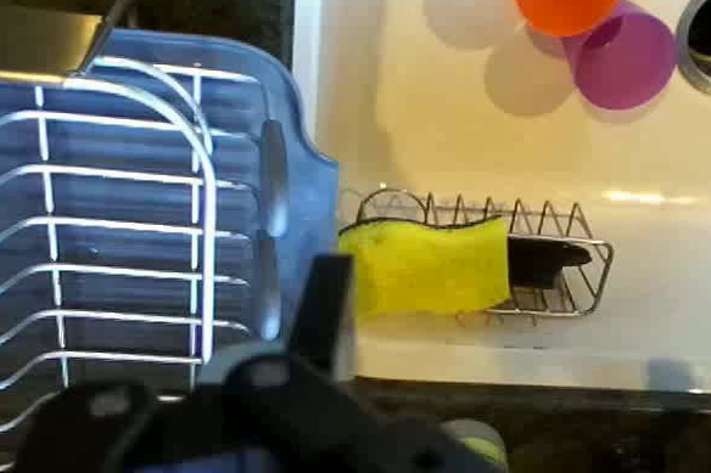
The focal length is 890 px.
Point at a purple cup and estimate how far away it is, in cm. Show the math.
Location: (625, 52)
Edges: (577, 88), (669, 28)
Span in the image = sqrt((669 - 577)^2 + (88 - 28)^2) = 110 px
Real span ≈ 7.7 cm
Distance from the camera = focal length * real span / span in the image = 890 * 7.7 / 110 = 62.3 cm
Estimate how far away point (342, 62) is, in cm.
68.8
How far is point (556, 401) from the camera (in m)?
0.600
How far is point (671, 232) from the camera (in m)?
0.756
